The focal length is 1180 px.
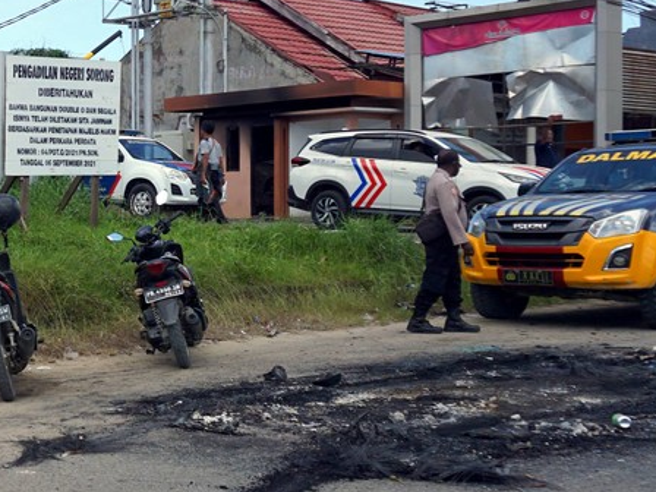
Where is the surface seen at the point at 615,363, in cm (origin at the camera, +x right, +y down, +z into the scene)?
(202, 83, 834)

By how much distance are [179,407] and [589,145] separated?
51.2 feet

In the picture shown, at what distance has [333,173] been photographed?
18.8 m

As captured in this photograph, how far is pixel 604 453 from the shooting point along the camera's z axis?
5.86 m

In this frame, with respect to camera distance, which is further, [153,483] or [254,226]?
[254,226]

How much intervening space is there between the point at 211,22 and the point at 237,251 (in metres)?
17.7

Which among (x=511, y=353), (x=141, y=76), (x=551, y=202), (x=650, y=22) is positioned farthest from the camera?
(x=650, y=22)

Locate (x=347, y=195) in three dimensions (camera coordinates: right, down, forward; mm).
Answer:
(311, -797, 18645)

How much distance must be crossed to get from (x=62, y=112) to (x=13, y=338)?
5291mm

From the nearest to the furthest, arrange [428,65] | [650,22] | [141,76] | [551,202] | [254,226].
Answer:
[551,202] < [254,226] < [428,65] < [141,76] < [650,22]

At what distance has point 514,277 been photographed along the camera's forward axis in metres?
10.6

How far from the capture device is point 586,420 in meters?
6.51

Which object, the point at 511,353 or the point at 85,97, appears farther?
the point at 85,97

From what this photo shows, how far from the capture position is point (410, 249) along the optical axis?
42.4 feet

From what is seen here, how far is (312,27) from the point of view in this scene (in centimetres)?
2980

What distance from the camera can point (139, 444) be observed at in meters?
6.14

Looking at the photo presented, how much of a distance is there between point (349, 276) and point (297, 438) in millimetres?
5905

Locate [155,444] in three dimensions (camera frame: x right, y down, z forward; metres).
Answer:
(-0.89, 1.03, 6.13)

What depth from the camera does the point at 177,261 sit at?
8.64m

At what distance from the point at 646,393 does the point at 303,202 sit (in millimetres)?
12372

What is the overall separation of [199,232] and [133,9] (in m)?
16.0

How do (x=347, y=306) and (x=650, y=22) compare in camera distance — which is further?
(x=650, y=22)

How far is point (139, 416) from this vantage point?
684 centimetres
